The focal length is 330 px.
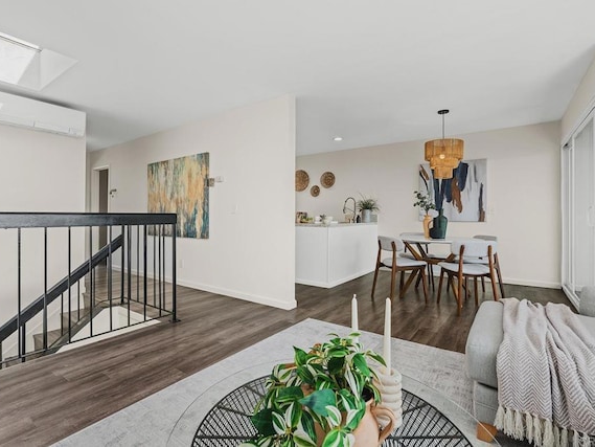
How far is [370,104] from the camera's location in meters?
4.03

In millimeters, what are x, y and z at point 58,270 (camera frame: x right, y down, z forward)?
(-3088, 606, 4100)

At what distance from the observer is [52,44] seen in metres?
2.55

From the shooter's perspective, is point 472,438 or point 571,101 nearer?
point 472,438

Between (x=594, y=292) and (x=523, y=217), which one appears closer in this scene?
(x=594, y=292)

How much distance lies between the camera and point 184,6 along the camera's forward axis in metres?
2.14

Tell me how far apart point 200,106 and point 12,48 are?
184 centimetres

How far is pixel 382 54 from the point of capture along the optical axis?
2799 mm

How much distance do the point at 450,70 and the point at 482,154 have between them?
2.67 metres

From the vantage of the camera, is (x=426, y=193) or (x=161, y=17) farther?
(x=426, y=193)

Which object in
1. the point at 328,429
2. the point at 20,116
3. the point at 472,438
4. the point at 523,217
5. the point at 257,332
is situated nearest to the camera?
the point at 328,429

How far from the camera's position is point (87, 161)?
264 inches

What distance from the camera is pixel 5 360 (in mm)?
2047

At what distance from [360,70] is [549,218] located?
3738 millimetres

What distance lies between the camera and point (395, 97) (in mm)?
3815

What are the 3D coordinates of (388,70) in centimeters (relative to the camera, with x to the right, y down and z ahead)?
(85, -143, 310)

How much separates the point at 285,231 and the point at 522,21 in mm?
2668

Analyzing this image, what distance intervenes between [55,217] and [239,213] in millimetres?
2172

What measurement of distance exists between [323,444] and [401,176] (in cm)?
587

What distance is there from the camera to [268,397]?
75cm

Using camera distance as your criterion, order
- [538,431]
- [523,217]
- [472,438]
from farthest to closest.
[523,217]
[538,431]
[472,438]

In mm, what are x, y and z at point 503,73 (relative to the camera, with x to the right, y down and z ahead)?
(1963, -1429, 3204)

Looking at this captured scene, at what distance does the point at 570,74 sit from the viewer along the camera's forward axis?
3.25m
